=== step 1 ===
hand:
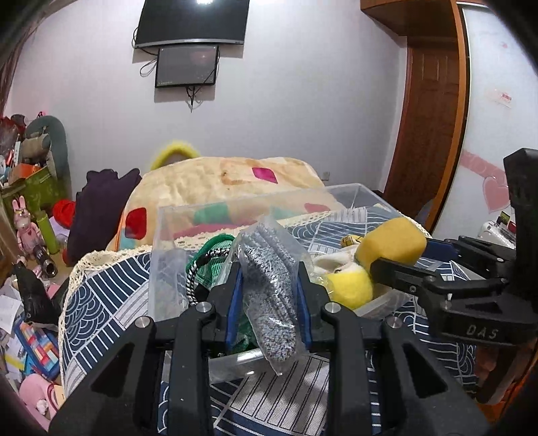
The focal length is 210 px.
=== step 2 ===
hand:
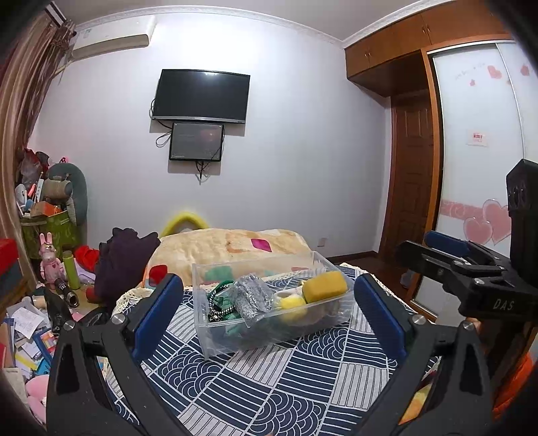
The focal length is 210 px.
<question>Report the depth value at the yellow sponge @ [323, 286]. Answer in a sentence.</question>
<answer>In this image, the depth of the yellow sponge @ [323, 286] is roughly 11.0in.</answer>
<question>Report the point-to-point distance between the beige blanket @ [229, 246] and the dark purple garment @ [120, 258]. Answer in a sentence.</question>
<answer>The Euclidean distance from the beige blanket @ [229, 246] to the dark purple garment @ [120, 258] measures 17.4in.</answer>
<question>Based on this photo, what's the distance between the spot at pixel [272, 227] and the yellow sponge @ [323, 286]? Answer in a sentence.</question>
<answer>A string stretched from the spot at pixel [272, 227] to the yellow sponge @ [323, 286] would measure 60.8in.</answer>
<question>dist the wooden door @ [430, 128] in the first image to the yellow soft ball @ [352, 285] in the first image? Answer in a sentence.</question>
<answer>The direct distance between the wooden door @ [430, 128] in the first image and the yellow soft ball @ [352, 285] in the first image works out to 85.7in.</answer>
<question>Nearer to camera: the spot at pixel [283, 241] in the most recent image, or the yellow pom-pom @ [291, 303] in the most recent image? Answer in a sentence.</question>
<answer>Between the spot at pixel [283, 241] in the most recent image and the yellow pom-pom @ [291, 303] in the most recent image, the one more in the foreground is the yellow pom-pom @ [291, 303] in the most recent image.</answer>
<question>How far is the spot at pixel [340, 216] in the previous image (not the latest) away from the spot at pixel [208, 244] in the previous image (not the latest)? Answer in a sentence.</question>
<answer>The segment joining the spot at pixel [340, 216] in the previous image (not the latest) and the spot at pixel [208, 244] in the previous image (not the latest) has a length of 8.1in.</answer>
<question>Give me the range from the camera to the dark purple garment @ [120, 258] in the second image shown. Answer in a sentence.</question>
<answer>The camera is separated from the dark purple garment @ [120, 258] in the second image shown by 24.0in.</answer>
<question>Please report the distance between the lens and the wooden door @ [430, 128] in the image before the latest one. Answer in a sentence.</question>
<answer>The range from the camera to the wooden door @ [430, 128] in the image before the latest one is 55.4in.</answer>
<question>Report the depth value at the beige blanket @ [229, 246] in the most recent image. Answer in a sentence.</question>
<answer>Seen from the camera, the beige blanket @ [229, 246] in the most recent image lies at a depth of 32.5in.</answer>
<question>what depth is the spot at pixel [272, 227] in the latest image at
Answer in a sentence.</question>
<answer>The distance between the camera and the spot at pixel [272, 227] in the latest image comes out to 71.7in.</answer>
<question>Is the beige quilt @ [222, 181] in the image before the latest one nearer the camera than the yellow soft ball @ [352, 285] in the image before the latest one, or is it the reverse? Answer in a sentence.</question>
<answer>Of the yellow soft ball @ [352, 285] in the image before the latest one and the beige quilt @ [222, 181] in the image before the latest one, the one nearer the lens is the yellow soft ball.</answer>
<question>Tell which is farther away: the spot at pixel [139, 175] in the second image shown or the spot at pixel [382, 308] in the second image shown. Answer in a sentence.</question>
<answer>Of the spot at pixel [139, 175] in the second image shown and the spot at pixel [382, 308] in the second image shown, the camera is farther from the spot at pixel [139, 175] in the second image shown.</answer>
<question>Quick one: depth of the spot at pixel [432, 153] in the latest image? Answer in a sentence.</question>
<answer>The distance between the camera and the spot at pixel [432, 153] in the latest image comes out to 60.1in.</answer>
